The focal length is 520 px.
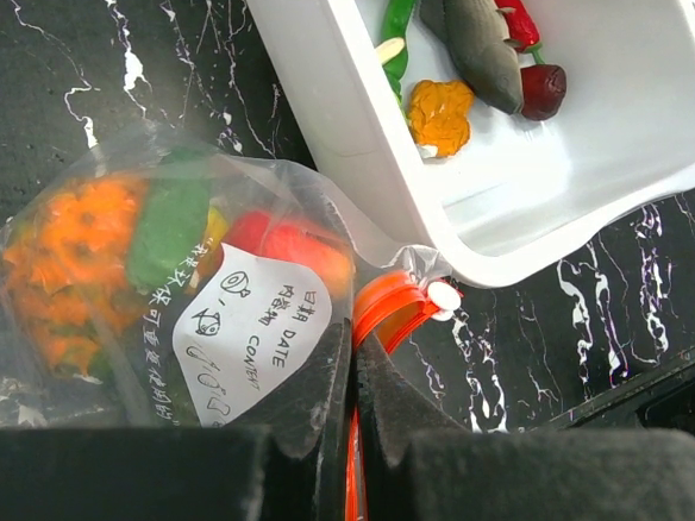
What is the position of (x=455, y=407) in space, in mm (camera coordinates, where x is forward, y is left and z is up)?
(411, -87, -119)

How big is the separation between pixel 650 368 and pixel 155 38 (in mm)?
539

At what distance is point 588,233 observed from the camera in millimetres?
299

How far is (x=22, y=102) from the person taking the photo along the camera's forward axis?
32.0cm

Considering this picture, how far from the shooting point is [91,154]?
0.332 metres

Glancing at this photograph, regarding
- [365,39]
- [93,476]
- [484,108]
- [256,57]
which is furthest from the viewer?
[484,108]

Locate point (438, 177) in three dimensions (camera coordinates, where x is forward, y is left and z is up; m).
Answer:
(0.438, -0.078, 0.070)

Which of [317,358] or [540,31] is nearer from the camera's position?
[317,358]

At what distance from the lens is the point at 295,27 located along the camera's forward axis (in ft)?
1.009

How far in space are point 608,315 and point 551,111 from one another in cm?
20.7

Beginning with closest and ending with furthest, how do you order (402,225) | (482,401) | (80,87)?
(402,225), (80,87), (482,401)

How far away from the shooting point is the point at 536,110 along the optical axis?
46.5 cm

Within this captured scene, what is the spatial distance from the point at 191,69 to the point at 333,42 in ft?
0.472

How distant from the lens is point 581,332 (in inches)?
18.96

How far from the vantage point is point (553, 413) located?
453 millimetres

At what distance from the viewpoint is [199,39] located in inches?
14.74

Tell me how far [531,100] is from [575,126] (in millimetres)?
59

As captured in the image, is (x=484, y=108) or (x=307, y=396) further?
(x=484, y=108)

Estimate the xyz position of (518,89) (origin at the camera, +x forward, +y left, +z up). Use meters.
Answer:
(0.440, -0.147, 0.147)

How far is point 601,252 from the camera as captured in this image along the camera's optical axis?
510mm

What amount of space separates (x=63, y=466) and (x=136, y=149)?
342mm

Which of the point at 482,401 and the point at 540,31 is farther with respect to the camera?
the point at 540,31

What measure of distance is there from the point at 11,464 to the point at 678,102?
49.4cm
